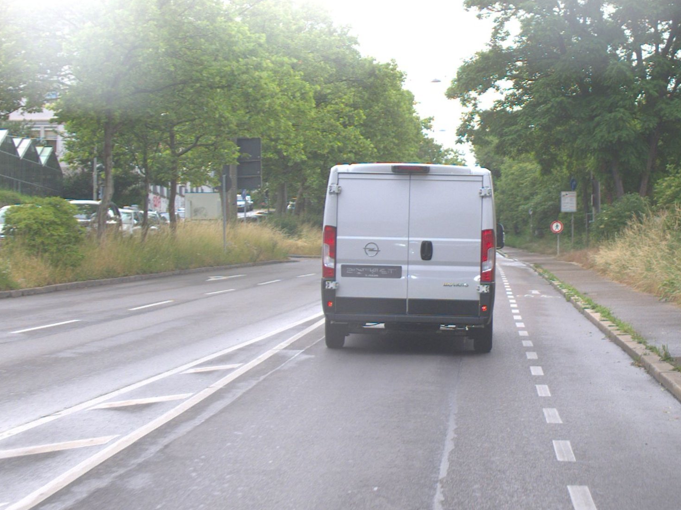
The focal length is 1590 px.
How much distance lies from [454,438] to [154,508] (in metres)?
3.37

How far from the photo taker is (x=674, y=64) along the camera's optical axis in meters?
56.2

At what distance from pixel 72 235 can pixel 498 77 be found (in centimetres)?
2675

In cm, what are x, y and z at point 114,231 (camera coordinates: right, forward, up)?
(-595, 4188, 61)

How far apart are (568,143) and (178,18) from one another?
28939 mm

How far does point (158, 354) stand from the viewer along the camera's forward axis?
1741cm

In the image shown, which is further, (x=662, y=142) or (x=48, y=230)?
(x=662, y=142)

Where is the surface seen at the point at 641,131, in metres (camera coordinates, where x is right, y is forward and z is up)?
(10.61, 56.26, 4.32)

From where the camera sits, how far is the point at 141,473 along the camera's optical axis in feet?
30.7

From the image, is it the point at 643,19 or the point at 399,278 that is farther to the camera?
the point at 643,19

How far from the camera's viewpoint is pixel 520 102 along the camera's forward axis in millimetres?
61461

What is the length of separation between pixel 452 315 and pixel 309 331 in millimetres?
3744

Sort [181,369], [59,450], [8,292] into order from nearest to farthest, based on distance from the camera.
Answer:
[59,450]
[181,369]
[8,292]

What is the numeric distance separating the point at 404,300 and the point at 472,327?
83 centimetres

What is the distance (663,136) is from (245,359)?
1732 inches

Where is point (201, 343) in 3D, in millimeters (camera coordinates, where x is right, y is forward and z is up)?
(-1642, 18841, -1040)

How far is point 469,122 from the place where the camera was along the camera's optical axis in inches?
2426

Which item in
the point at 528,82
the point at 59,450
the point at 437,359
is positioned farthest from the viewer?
the point at 528,82

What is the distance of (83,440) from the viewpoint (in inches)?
418

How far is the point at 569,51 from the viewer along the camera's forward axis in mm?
59982

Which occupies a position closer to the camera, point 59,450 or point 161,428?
point 59,450

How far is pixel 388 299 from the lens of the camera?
707 inches

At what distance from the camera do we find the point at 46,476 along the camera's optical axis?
9.28 metres
